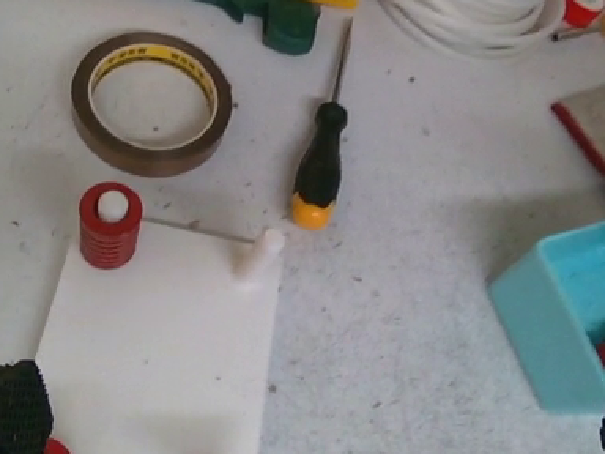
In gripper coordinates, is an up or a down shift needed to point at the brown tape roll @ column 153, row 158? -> down
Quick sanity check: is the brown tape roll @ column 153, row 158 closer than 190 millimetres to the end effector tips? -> No
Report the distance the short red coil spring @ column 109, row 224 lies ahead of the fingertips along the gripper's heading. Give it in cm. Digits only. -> 18.7
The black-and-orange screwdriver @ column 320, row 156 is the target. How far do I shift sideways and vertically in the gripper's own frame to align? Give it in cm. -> 0.9 left, then 8.5 down
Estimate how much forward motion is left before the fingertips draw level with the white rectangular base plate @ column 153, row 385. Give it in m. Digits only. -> 0.170
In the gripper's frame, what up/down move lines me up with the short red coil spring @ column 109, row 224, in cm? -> 7.3 down
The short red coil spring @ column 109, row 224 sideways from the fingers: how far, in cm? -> 10.9 left
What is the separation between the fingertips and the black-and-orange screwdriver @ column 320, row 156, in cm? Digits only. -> 31.3
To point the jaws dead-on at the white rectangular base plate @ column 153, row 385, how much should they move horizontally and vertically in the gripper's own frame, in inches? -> 3.7 left, then 6.2 down
